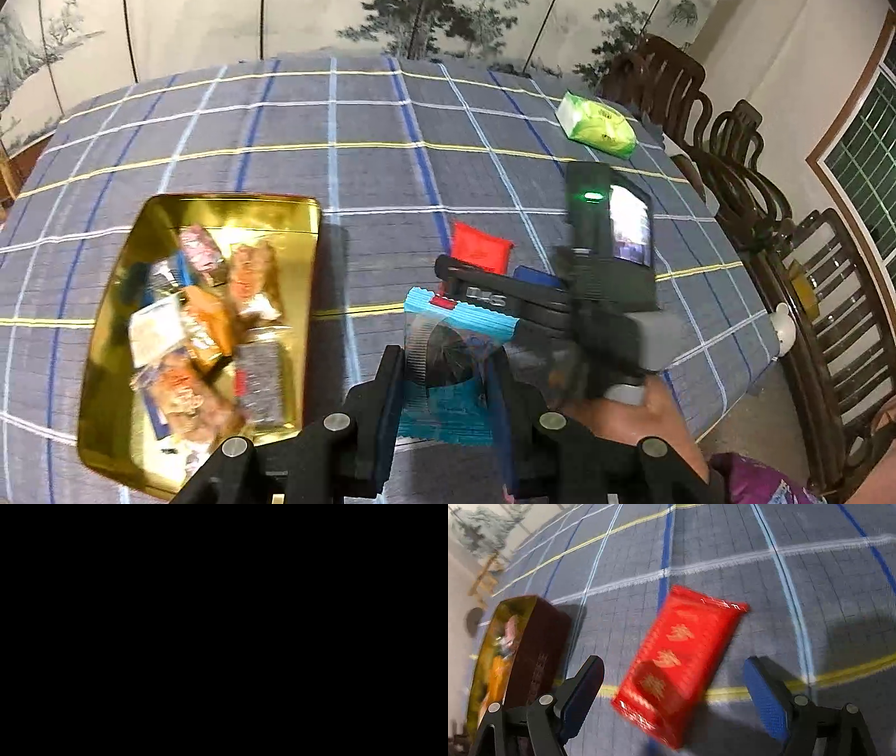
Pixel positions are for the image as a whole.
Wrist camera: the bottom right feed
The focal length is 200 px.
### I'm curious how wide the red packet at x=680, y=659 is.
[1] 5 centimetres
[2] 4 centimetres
1

